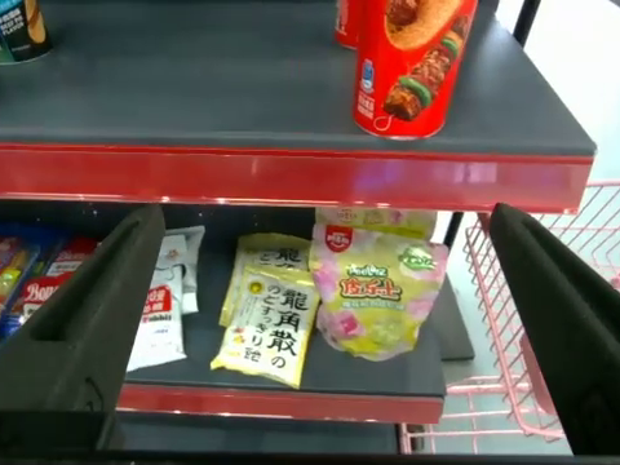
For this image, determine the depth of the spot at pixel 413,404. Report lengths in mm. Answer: about 601 mm
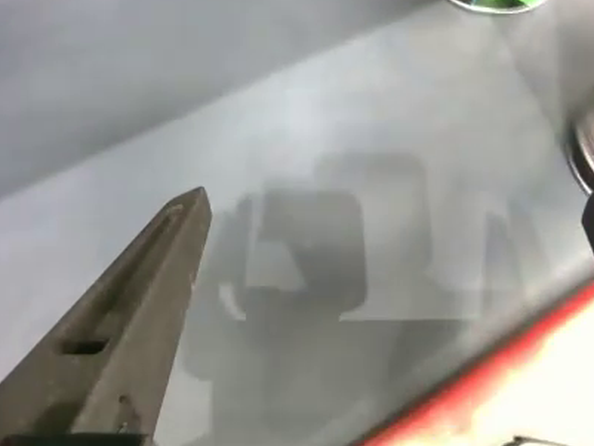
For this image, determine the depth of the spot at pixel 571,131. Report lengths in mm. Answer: about 195 mm
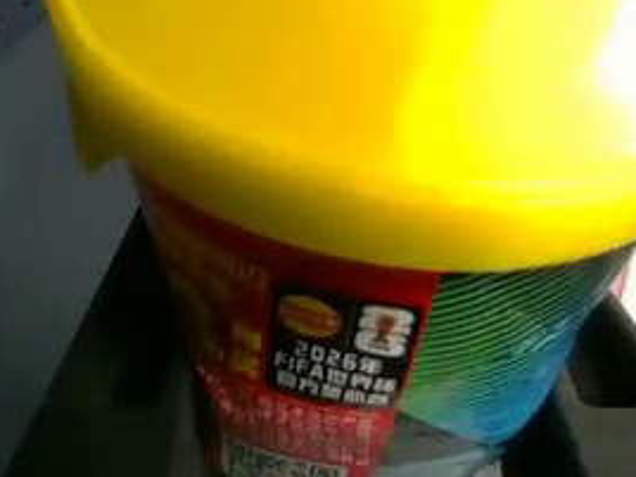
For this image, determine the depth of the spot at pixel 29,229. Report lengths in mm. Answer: about 318 mm
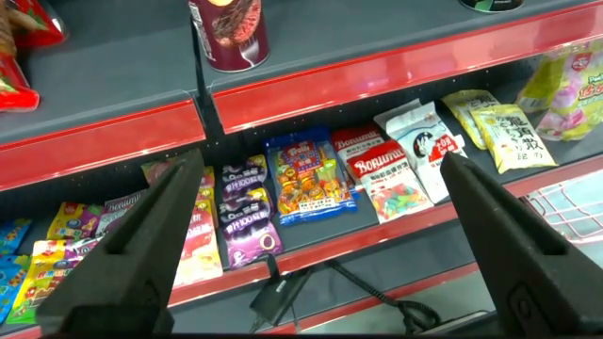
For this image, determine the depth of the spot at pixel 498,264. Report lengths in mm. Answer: about 90 mm
